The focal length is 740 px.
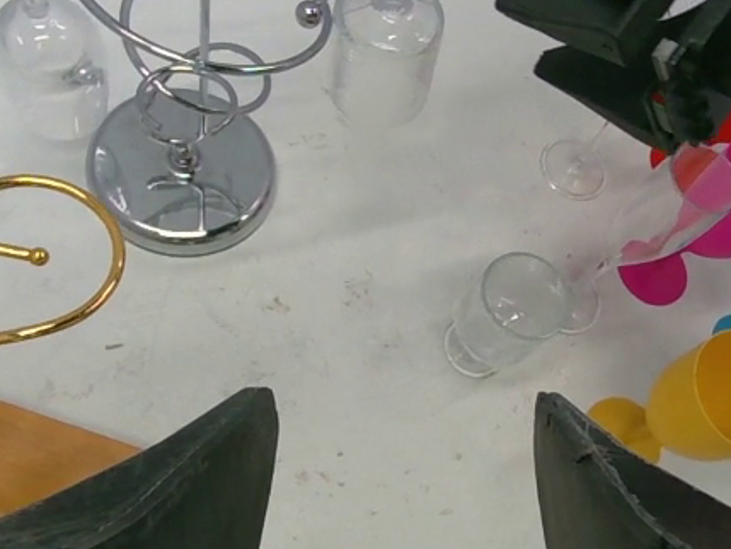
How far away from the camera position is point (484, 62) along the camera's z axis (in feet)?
2.455

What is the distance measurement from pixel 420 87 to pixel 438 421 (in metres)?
0.260

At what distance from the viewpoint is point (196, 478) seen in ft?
0.327

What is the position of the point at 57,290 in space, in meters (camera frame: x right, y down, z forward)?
(-0.228, 0.013, 0.570)

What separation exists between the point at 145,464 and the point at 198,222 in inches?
20.15

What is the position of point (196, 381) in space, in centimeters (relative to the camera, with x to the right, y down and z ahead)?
(-12.5, 8.0, 56.2)

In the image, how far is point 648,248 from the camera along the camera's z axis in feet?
1.716

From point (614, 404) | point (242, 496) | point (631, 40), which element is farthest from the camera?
point (614, 404)

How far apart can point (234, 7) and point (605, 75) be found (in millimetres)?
443

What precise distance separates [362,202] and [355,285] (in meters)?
0.080

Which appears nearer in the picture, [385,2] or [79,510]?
[79,510]

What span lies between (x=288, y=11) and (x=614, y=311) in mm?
416

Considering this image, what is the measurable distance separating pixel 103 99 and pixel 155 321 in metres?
0.165

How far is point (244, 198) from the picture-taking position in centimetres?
61.6

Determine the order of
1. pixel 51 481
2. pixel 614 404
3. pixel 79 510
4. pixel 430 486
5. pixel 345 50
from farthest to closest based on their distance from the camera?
pixel 614 404 → pixel 430 486 → pixel 51 481 → pixel 345 50 → pixel 79 510

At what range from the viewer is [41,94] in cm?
50.8

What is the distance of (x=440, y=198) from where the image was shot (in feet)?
2.202

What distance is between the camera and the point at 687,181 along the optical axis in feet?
1.523

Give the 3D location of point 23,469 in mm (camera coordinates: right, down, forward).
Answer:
(-225, 129, 498)

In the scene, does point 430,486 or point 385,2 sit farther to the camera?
point 430,486

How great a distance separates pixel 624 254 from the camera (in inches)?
22.05

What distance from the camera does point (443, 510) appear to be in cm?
55.6

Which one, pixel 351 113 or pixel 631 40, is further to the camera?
pixel 351 113
